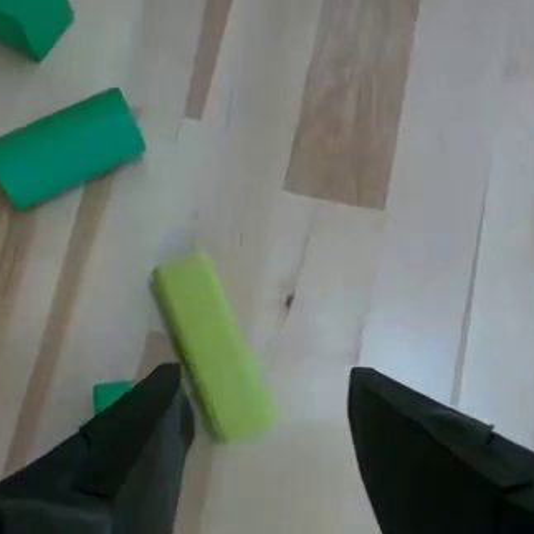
(1) In which direction, right or left, would the green cylinder at (x=65, y=147) travel across the frame if it were brought toward the middle?
Solution: right
(2) When the wrist drifts right in the image from above the green cylinder at (x=65, y=147), is it going toward or away from the lime bar at (x=212, y=346)?
Solution: toward
(3) Does a band rising from the image's bottom edge touch the green cylinder at (x=65, y=147) before it touches the lime bar at (x=212, y=346)?
Solution: no
(4) If the items were numbered upward starting from the bottom of the picture, which of the lime bar at (x=212, y=346) or the green cylinder at (x=65, y=147) gets the larger number?
Solution: the green cylinder
